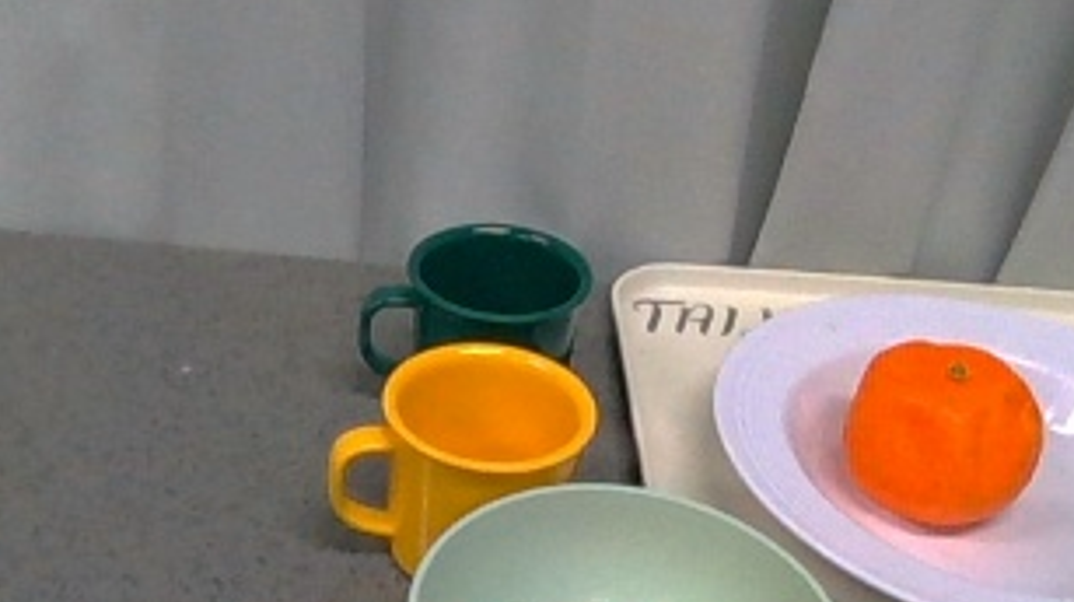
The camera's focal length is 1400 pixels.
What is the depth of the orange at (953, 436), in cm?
51.4
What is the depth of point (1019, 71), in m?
0.645
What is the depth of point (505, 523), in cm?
46.7
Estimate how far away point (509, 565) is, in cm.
47.0
